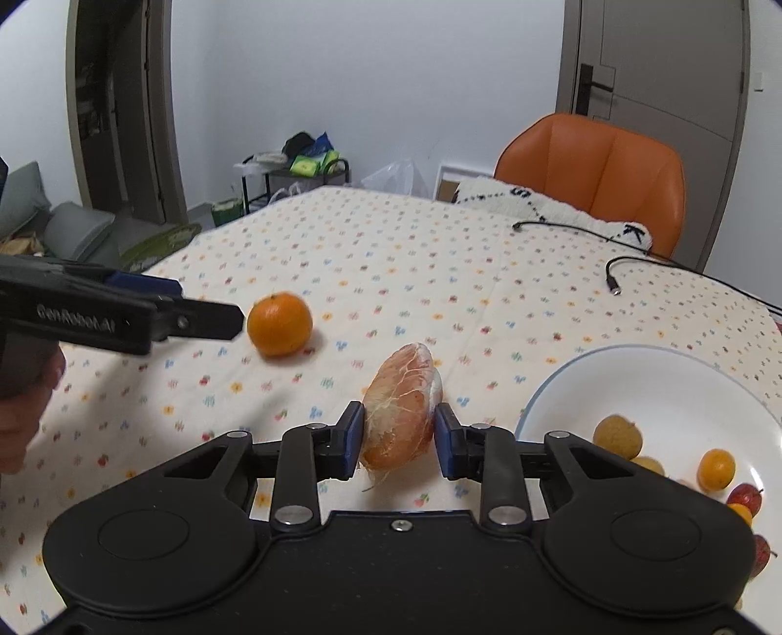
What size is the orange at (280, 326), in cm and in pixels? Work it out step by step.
True size ≈ 4.1 cm
Edge pixels: (270, 295), (290, 356)
Size in the image = sqrt((290 - 270)^2 + (356 - 295)^2) = 64 px
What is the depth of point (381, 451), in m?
0.124
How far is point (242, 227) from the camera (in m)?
0.407
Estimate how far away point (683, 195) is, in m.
0.556
